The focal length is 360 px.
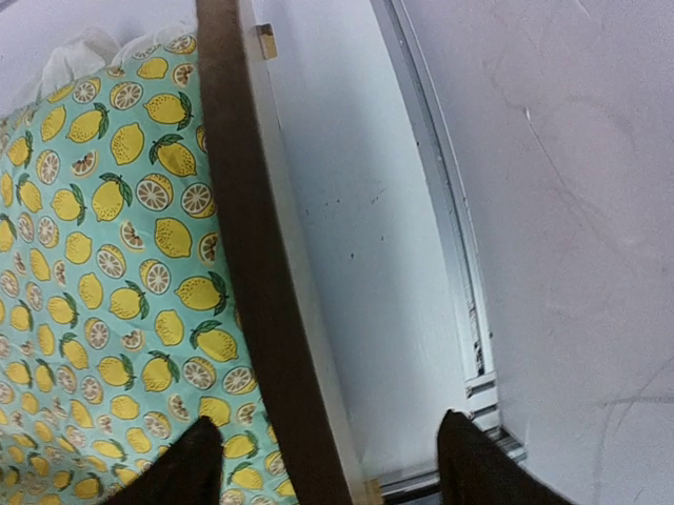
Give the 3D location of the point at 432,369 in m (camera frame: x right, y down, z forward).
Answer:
(0.095, 0.108, 0.317)

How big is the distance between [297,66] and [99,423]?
1.108 ft

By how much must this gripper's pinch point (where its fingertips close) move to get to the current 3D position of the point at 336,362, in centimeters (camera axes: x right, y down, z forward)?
(0.5, 4.6, 22.0)

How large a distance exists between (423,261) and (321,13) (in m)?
0.26

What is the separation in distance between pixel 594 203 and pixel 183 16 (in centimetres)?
39.8

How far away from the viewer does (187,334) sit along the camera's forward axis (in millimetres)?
191

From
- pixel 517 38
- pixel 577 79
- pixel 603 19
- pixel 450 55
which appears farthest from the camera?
pixel 450 55

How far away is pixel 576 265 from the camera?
0.20m

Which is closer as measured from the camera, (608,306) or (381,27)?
(608,306)

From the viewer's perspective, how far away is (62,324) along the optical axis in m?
0.19

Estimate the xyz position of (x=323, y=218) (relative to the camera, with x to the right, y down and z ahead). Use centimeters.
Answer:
(-0.5, -3.0, 31.1)

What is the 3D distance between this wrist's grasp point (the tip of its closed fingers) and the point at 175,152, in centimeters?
15.9

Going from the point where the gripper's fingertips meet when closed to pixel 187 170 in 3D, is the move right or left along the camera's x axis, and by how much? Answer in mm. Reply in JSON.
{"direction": "left", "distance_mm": 76}

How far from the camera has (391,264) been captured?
12.36 inches

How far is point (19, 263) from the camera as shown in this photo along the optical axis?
0.19 m

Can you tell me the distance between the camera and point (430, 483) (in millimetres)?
311

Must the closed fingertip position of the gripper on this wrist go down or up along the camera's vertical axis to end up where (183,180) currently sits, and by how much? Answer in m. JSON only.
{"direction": "up", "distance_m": 0.090}

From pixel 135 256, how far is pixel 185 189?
48 mm

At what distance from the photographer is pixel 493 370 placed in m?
0.34

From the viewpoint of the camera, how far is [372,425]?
1.036 feet

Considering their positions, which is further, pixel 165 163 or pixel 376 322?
pixel 376 322

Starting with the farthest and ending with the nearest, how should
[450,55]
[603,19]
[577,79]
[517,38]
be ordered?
[450,55]
[517,38]
[577,79]
[603,19]

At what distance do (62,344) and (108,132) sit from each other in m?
0.14

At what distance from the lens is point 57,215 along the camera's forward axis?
17.8 cm

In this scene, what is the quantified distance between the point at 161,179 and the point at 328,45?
22.3 cm

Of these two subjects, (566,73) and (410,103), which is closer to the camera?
(566,73)

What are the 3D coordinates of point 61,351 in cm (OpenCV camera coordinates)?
(-18.4, 6.7, 19.5)
